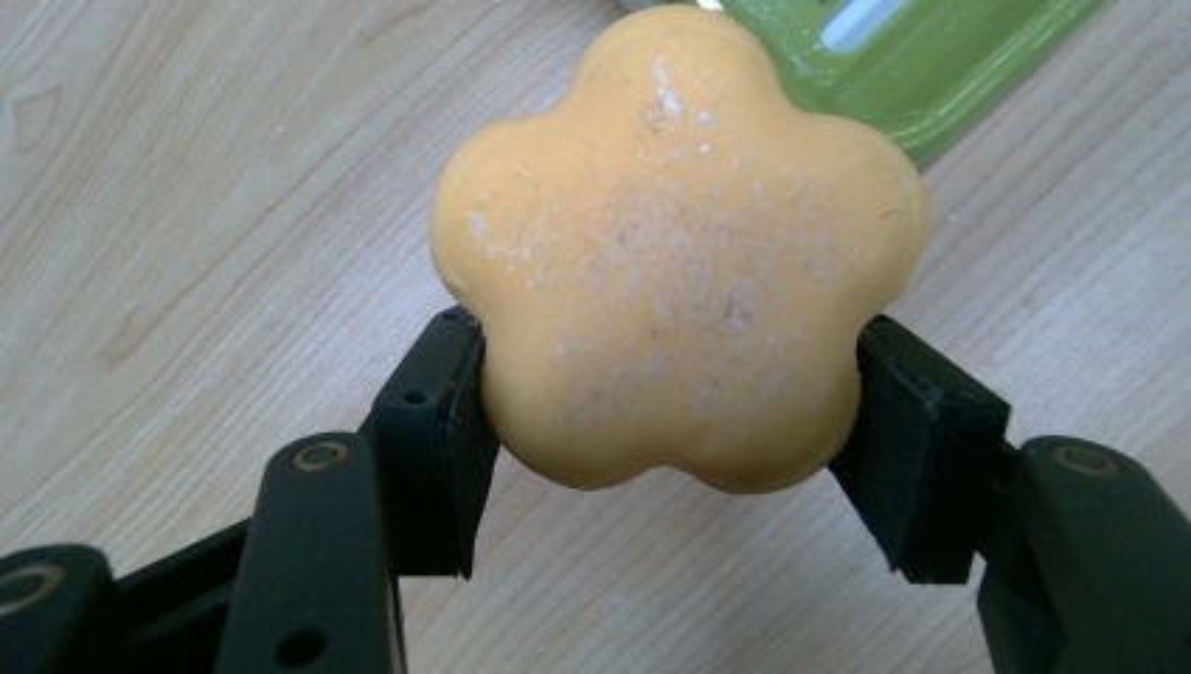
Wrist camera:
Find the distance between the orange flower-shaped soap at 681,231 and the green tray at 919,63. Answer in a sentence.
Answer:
That's roughly 10.0 cm.
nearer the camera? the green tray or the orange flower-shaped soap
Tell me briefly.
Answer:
The orange flower-shaped soap, by the look of it.
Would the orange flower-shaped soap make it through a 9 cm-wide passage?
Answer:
yes
